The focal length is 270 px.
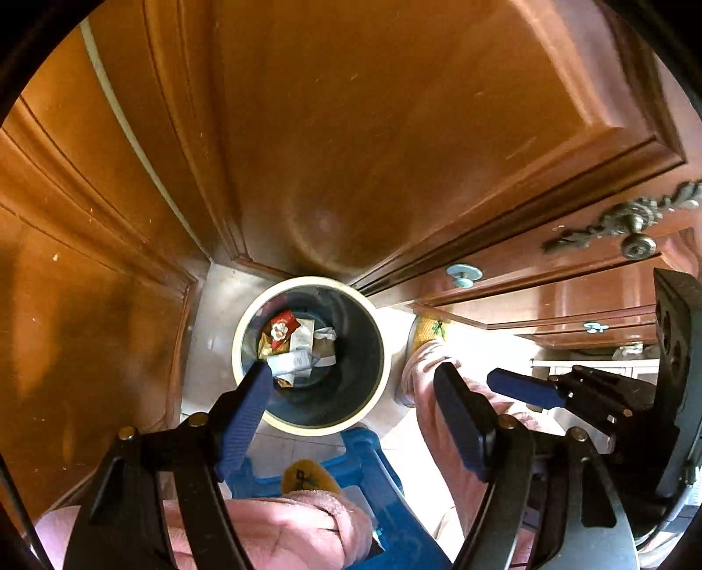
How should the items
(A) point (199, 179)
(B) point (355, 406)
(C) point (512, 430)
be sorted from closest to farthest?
(C) point (512, 430)
(A) point (199, 179)
(B) point (355, 406)

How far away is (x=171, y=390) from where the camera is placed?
0.393m

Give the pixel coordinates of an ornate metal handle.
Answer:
[632, 224]

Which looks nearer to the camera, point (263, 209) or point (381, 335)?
point (263, 209)

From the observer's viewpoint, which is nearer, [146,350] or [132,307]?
[132,307]

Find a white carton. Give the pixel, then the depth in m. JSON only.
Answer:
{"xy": [292, 364], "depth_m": 0.552}

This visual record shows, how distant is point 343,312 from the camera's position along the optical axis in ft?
1.617

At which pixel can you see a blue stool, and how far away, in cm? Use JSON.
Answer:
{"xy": [373, 474], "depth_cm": 44.0}

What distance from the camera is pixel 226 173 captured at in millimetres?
189

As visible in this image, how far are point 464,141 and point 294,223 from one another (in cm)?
19.0

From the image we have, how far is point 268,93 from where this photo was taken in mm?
105

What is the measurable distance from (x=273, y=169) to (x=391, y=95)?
109 millimetres

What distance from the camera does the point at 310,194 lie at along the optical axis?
7.93 inches

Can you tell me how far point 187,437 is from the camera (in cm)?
6.4

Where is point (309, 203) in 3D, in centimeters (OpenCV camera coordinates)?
(-3.4, -7.9, 21.6)

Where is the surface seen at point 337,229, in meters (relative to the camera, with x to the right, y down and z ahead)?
(-0.012, -0.064, 0.254)

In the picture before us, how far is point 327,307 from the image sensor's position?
0.519m

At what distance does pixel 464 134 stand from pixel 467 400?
0.118 m

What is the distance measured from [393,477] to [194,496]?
548mm

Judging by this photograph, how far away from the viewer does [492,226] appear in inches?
6.87
